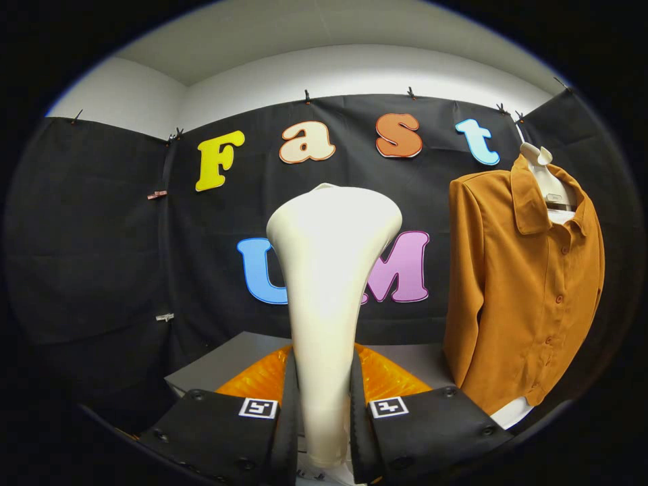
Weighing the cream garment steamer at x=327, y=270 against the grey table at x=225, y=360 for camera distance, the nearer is the cream garment steamer.
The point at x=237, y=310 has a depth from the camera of 93.5 centimetres.
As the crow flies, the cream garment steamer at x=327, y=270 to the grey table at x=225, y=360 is 46.8 centimetres.
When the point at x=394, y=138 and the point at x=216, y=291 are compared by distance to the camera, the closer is the point at x=394, y=138.
